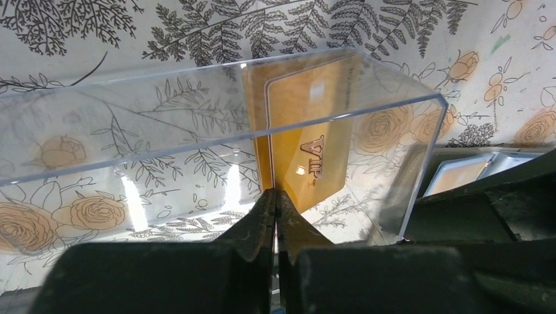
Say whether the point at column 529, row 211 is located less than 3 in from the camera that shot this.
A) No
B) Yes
A
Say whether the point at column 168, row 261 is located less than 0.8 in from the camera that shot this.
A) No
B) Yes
A
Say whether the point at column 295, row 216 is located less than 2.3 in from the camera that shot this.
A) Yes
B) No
B
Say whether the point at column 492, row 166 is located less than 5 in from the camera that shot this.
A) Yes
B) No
B
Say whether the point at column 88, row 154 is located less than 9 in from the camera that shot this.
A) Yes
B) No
A
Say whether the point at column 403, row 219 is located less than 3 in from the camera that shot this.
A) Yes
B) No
B
